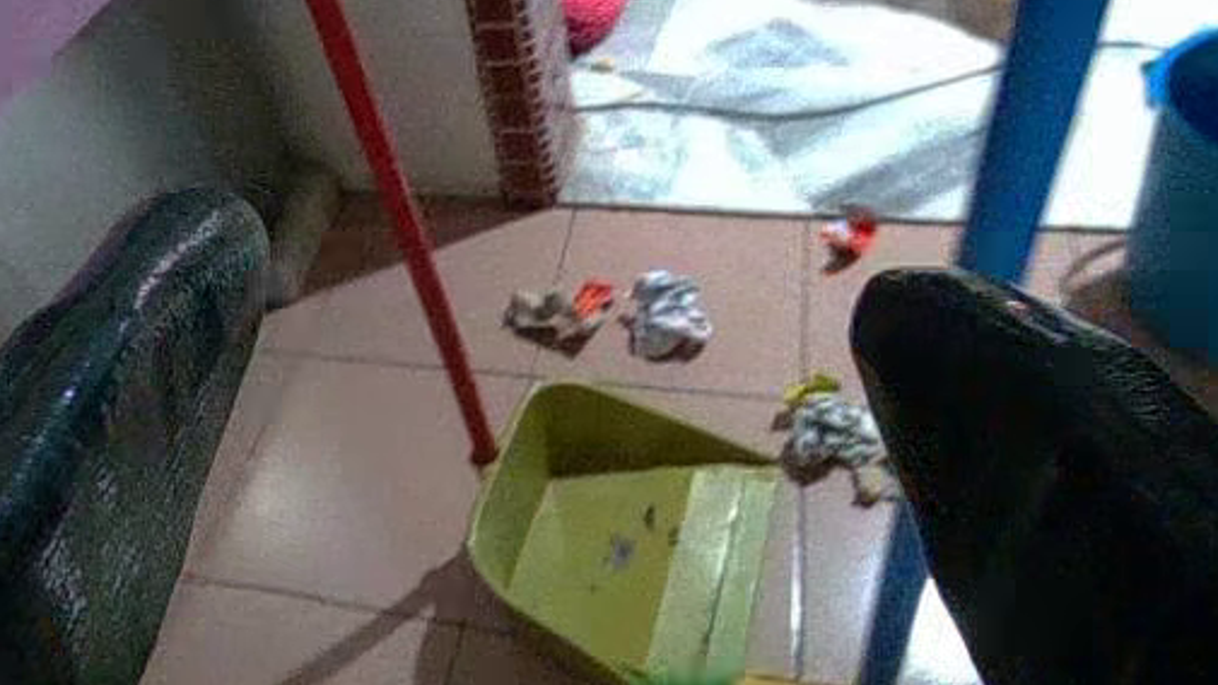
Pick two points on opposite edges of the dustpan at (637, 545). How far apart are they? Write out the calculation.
Real span ≈ 26.2 cm
Opposite edges: (484, 490), (754, 587)
Span in the image = √((754 - 484)² + (587 - 490)²) = 287 px
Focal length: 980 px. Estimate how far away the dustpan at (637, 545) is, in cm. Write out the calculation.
Distance from the camera = focal length × real span / span in the image = 980 × 26.2 / 287 = 89.5 cm
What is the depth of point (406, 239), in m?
0.724
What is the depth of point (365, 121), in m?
0.653
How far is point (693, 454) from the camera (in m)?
0.980
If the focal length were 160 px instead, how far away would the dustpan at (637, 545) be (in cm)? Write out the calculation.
Distance from the camera = focal length × real span / span in the image = 160 × 26.2 / 287 = 14.6 cm
